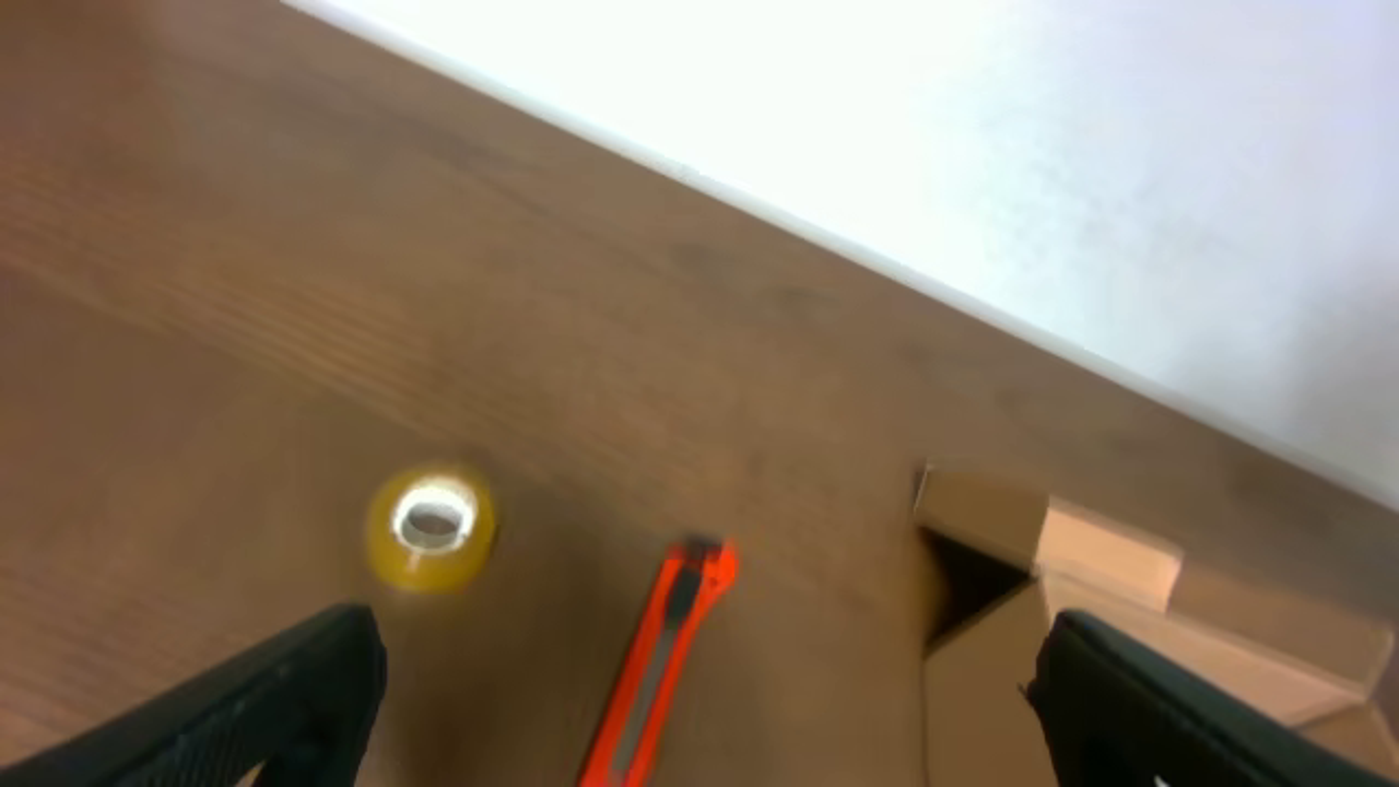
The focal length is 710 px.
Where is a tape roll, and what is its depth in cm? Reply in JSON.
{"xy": [429, 510], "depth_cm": 33.6}
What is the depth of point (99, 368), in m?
0.33
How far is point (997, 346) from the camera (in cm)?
62.3
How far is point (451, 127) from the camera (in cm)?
55.7
